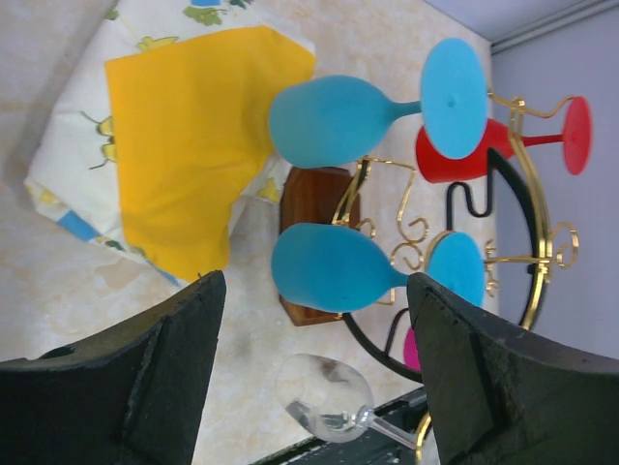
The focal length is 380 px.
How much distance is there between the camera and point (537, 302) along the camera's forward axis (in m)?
0.298

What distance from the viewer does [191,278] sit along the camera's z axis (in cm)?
36.0

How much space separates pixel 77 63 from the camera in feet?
1.137

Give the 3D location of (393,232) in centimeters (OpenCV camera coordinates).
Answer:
(13.0, -0.2, 62.5)

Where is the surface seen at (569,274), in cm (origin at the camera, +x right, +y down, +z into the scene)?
(53.5, 8.7, 78.5)

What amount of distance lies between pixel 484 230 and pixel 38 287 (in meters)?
0.785

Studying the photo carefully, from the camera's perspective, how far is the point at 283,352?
48.6 centimetres

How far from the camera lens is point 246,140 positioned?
0.400m

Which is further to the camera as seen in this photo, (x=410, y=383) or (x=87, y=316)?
(x=410, y=383)

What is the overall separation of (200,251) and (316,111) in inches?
6.69

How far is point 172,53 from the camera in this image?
0.359 metres

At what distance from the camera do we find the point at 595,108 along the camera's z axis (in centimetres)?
74.2

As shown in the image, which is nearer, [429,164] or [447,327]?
[447,327]

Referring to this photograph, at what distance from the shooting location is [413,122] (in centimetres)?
66.4

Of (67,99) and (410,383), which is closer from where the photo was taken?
(67,99)

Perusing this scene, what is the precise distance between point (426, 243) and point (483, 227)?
0.705ft

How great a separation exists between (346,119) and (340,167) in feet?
0.823
